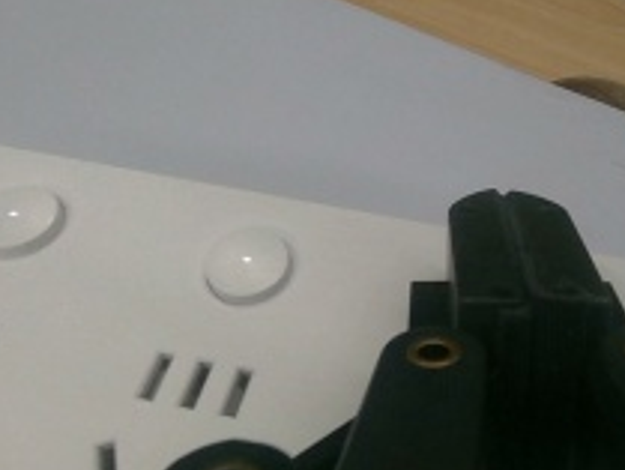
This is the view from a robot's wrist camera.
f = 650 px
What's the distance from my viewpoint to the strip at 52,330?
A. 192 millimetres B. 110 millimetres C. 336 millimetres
B. 110 millimetres
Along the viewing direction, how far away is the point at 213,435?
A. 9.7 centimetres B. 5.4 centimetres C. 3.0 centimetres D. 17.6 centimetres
A. 9.7 centimetres
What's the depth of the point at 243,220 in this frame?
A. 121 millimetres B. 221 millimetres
A. 121 millimetres
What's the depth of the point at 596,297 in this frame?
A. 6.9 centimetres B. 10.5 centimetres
A. 6.9 centimetres
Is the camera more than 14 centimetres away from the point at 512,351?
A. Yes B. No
B. No
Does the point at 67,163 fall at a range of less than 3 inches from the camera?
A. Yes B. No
B. No
